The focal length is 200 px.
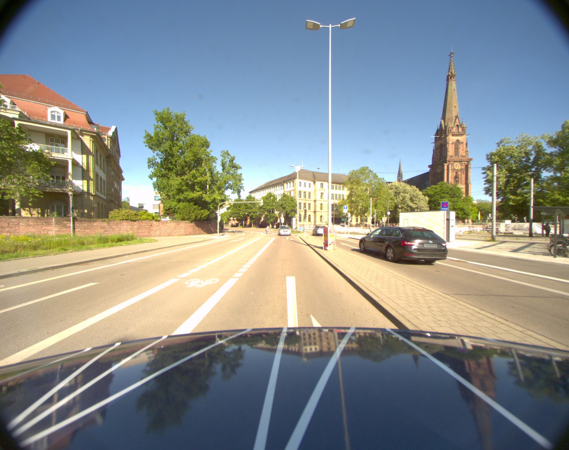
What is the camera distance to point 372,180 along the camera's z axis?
204 ft

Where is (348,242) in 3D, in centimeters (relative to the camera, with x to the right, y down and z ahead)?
(584, 144, 1872)

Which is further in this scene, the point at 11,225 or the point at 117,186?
the point at 117,186

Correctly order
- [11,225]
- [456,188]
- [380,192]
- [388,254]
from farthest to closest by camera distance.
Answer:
[456,188] > [380,192] > [11,225] > [388,254]

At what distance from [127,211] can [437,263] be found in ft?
97.5

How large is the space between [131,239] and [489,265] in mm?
24619

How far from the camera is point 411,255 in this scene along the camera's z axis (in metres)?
7.10

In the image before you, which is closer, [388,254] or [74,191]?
[388,254]

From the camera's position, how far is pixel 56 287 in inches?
236

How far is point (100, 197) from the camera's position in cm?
3342

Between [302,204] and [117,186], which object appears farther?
[302,204]

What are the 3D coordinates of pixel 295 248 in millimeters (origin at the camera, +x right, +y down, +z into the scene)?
(693, 1524, 14552)

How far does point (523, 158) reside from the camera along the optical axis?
43.7 m

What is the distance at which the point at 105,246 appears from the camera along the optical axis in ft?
46.8

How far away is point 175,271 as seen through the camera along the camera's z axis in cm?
790

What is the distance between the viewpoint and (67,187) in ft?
93.5

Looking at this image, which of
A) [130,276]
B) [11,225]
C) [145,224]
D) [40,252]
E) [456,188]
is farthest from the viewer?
[456,188]

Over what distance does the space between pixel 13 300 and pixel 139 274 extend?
2.79 meters

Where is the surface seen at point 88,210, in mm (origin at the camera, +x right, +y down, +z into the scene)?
(-29340, -2522, 29725)

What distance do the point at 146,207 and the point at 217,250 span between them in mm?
79480

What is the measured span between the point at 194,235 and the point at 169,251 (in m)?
18.2

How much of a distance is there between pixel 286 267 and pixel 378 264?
154 inches

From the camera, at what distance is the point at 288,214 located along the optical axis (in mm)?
69224
